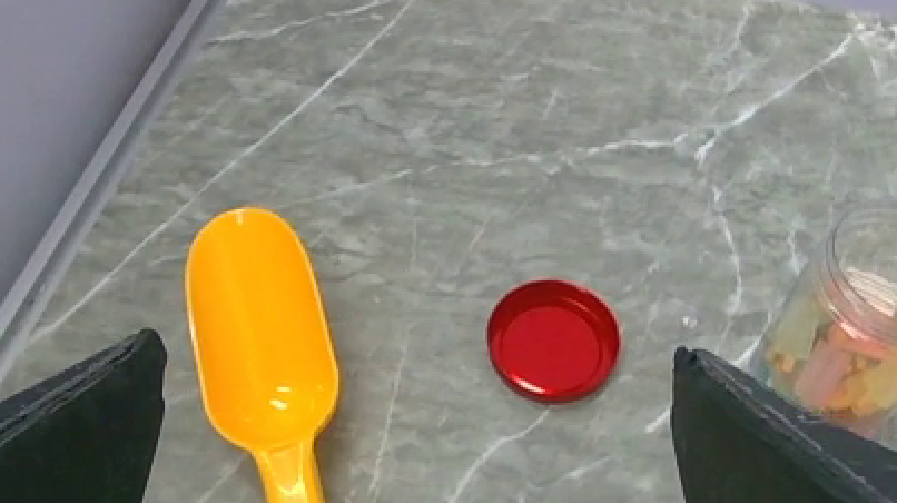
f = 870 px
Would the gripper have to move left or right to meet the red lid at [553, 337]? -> Should be right.
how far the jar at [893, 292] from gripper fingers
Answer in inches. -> The gap is 10 in.
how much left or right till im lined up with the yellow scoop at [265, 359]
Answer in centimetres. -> Maybe 8 cm to the left.
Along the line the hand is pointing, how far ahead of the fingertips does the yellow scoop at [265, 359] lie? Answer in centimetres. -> It's 13 cm.
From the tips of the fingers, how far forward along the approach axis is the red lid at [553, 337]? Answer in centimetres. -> 17 cm along the approach axis.
